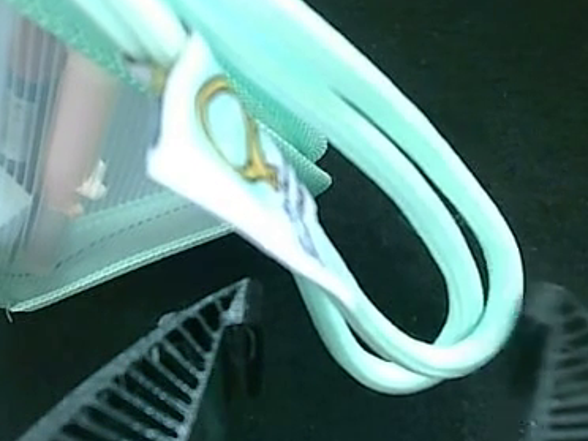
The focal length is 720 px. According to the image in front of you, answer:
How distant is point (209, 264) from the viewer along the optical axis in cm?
21.9

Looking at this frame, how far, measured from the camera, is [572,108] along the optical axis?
239mm

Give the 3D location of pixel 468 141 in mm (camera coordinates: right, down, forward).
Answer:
(60, -27, 245)

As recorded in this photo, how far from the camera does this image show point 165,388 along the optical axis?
0.351ft

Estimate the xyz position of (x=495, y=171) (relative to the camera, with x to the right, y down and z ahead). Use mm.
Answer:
(66, -16, 235)

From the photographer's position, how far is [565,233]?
21.6 cm

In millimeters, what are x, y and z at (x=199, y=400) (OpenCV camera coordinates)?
(-14, 27, 108)

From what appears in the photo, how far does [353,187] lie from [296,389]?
71 millimetres

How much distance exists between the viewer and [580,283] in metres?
0.206

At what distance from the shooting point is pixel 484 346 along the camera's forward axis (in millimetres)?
142

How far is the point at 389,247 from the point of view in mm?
228

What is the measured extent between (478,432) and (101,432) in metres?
0.124

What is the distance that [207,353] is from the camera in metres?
0.117

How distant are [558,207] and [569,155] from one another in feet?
0.067

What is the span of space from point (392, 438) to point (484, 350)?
0.215 ft

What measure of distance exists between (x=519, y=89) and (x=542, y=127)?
0.064ft

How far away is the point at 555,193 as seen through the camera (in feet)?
0.738
